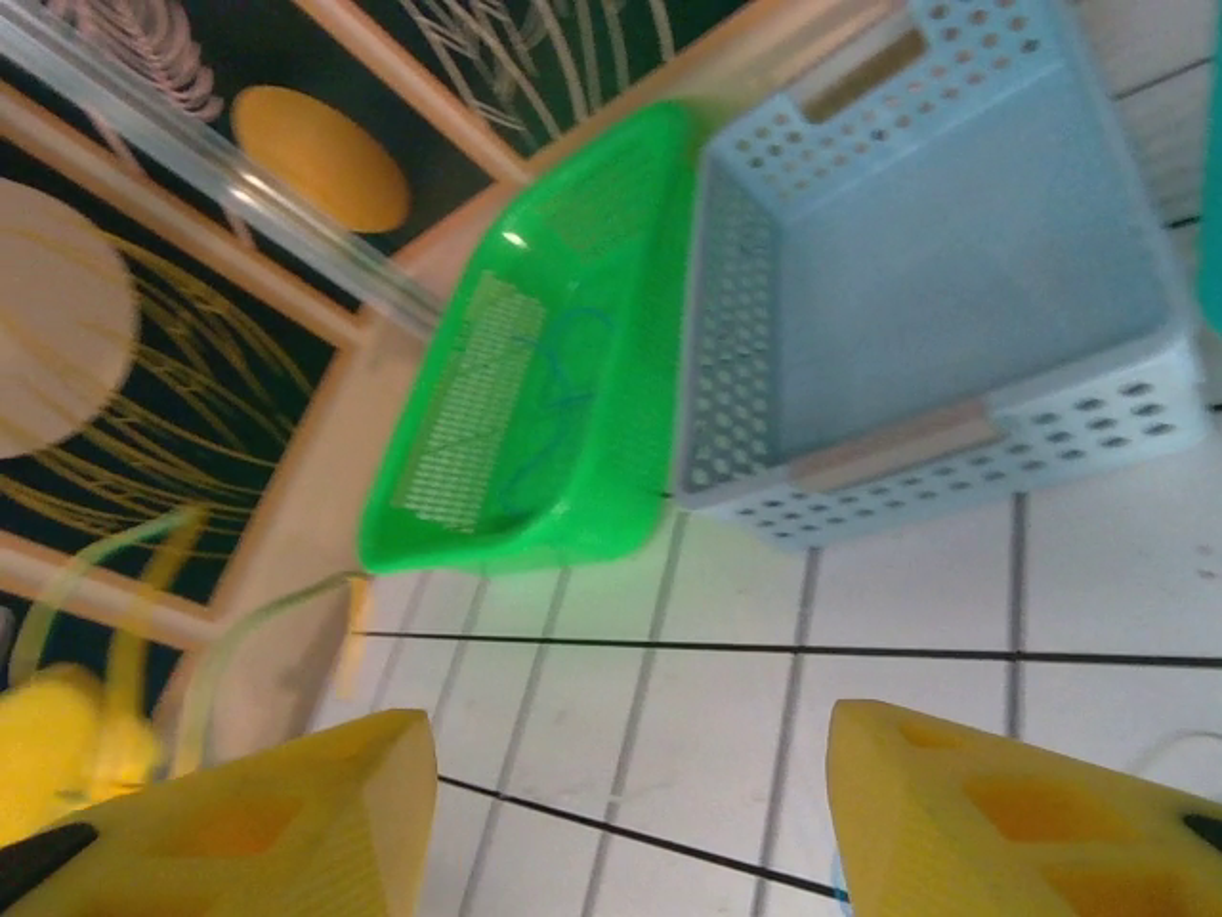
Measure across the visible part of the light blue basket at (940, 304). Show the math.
Physical span ≈ 21.4 cm
Edges: (689, 320), (1144, 198)
Span in the image = √((1144 - 689)² + (320 - 198)²) = 471 px
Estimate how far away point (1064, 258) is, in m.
0.36
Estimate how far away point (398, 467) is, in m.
0.60
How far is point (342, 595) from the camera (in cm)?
80.8
